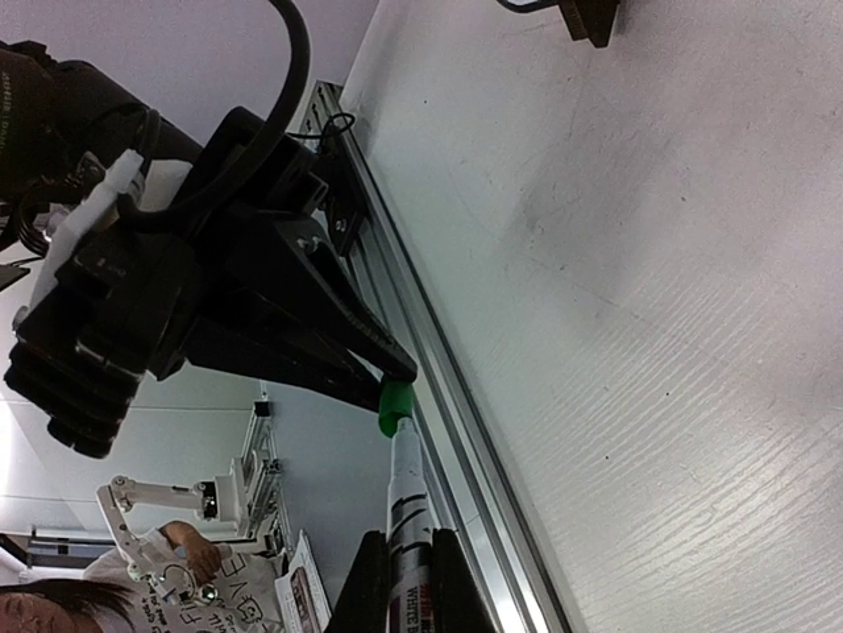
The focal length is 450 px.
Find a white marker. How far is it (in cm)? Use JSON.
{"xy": [407, 485], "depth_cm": 10.7}
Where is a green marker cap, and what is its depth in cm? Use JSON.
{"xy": [394, 408], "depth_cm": 14.7}
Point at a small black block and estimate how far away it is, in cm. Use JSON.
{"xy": [588, 19], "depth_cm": 17.9}
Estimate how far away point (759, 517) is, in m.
0.127
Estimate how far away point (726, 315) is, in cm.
15.0
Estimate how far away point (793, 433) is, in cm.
12.1
